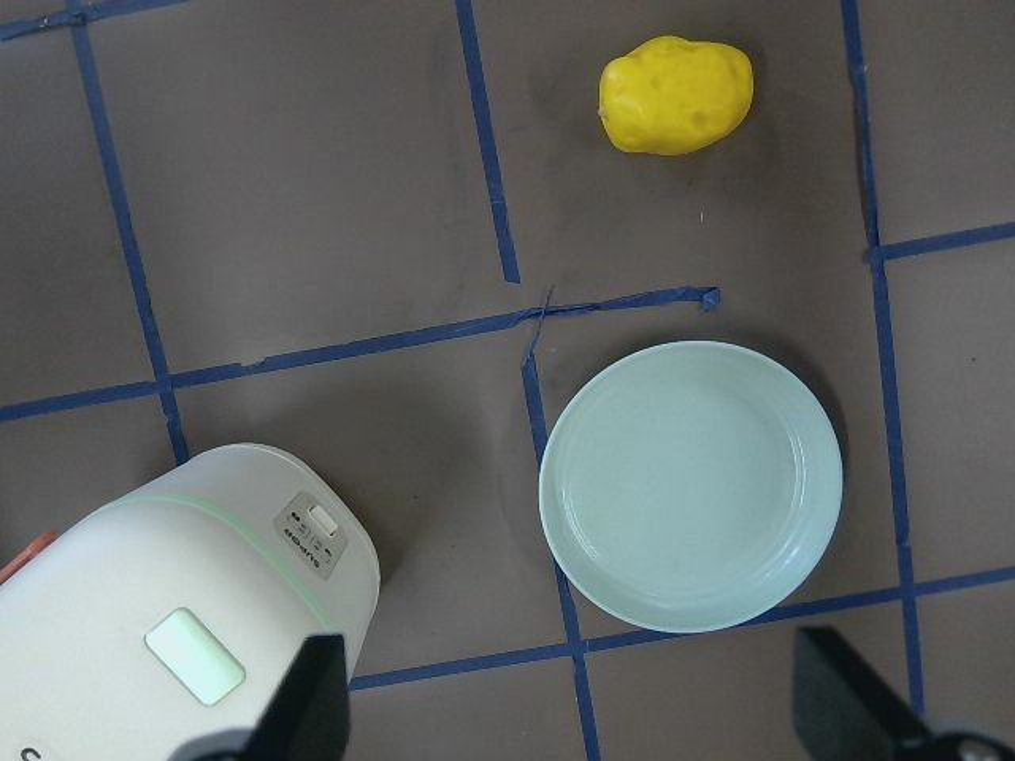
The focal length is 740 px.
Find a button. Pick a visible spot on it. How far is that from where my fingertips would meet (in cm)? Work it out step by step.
Where the fingertips would meet: at (564, 646), depth: about 16.0 cm
Button: at (195, 653), depth: about 32.8 cm
Forward = object depth - fingertip depth = 32.8 - 16.0 = 16.8 cm
Right of the fingertips: about -15.2 cm
Down from the fingertips: about 6.4 cm
Distance = sqrt(forward^2 + right^2 + down^2) = sqrt(16.8^2 + (-15.2)^2 + 6.4^2) = 23.5 cm
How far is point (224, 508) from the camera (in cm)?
35.9
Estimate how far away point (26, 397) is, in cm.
50.1
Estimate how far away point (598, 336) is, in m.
0.489
